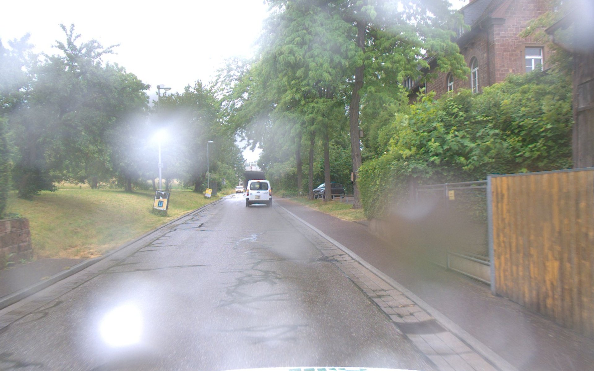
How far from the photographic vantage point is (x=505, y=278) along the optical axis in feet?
21.3

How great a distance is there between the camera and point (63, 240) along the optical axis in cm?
1314

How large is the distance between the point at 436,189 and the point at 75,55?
1269 centimetres

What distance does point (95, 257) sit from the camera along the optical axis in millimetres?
11428

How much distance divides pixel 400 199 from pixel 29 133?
13497mm

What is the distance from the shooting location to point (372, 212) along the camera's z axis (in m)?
14.4

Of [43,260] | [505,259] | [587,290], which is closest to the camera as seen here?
[587,290]

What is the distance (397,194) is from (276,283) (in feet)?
14.4

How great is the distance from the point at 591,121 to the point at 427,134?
3056 mm

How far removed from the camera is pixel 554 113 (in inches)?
402

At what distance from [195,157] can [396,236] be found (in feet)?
167

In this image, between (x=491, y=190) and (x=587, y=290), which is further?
(x=491, y=190)

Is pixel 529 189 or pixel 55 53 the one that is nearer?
pixel 529 189

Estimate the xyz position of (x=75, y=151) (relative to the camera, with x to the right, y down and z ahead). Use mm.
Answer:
(-9085, -1179, 20054)

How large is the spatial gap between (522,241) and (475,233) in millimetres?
4567

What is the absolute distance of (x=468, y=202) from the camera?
10.4 meters

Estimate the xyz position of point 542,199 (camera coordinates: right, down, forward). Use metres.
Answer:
(2.71, 0.18, 5.62)

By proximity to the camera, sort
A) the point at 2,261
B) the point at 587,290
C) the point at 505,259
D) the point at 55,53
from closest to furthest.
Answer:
1. the point at 587,290
2. the point at 505,259
3. the point at 2,261
4. the point at 55,53

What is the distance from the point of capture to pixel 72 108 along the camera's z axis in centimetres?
1664

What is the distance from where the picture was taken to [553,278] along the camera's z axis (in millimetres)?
5419

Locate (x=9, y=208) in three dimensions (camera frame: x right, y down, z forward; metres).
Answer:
(-6.11, 0.52, 10.43)

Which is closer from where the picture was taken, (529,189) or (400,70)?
(529,189)

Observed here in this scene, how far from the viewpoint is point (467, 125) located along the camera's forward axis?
35.7 ft
